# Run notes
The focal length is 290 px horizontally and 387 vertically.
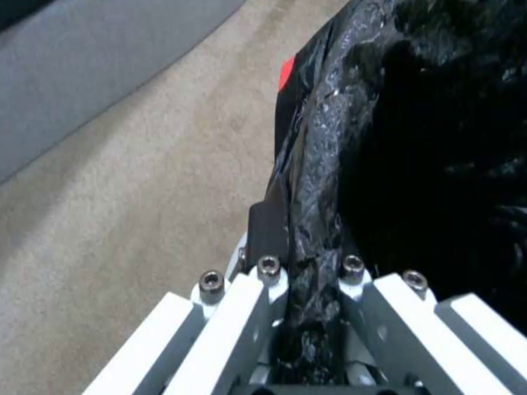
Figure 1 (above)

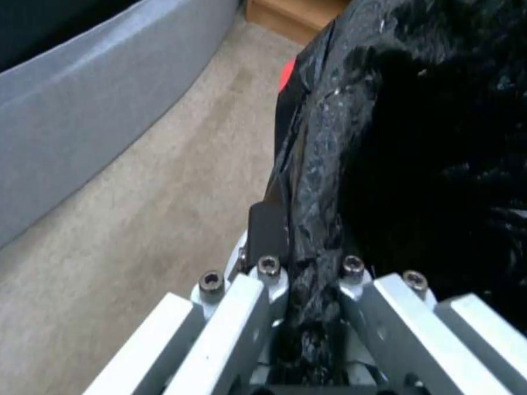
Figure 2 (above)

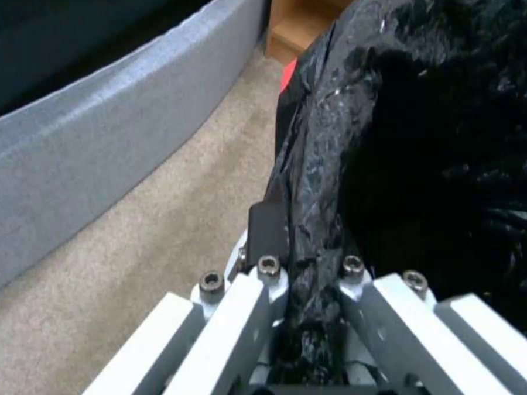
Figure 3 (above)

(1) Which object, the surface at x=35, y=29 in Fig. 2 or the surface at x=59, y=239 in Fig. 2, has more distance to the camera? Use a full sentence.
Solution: Of the surface at x=35, y=29 in Fig. 2 and the surface at x=59, y=239 in Fig. 2, the one with the larger depth is the surface at x=59, y=239 in Fig. 2.
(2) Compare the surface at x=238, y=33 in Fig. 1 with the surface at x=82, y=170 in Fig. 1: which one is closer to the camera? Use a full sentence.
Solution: Depth-wise, of the surface at x=238, y=33 in Fig. 1 and the surface at x=82, y=170 in Fig. 1, the nearer is the surface at x=82, y=170 in Fig. 1.
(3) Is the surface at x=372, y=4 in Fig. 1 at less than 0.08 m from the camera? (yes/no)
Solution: no
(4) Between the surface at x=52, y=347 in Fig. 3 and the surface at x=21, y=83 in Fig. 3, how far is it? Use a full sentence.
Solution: The straight-line distance between the surface at x=21, y=83 in Fig. 3 and the surface at x=52, y=347 in Fig. 3 is 0.278 m.
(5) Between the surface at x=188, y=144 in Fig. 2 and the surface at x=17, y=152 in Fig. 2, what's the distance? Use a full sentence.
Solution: Between the surface at x=188, y=144 in Fig. 2 and the surface at x=17, y=152 in Fig. 2, the distance is 0.293 m.
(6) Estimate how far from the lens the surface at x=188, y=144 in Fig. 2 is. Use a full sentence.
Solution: The surface at x=188, y=144 in Fig. 2 lies at roughly 0.632 m from the camera.
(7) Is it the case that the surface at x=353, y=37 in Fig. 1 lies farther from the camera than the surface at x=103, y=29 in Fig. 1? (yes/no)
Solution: no
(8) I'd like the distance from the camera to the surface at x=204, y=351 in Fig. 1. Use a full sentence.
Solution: In camera coordinates, the surface at x=204, y=351 in Fig. 1 has a depth of 0.069 m.
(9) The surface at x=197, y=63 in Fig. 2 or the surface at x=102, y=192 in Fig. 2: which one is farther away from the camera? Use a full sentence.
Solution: Comparing how far the surface at x=197, y=63 in Fig. 2 and the surface at x=102, y=192 in Fig. 2 are from the camera, the farther is the surface at x=197, y=63 in Fig. 2.
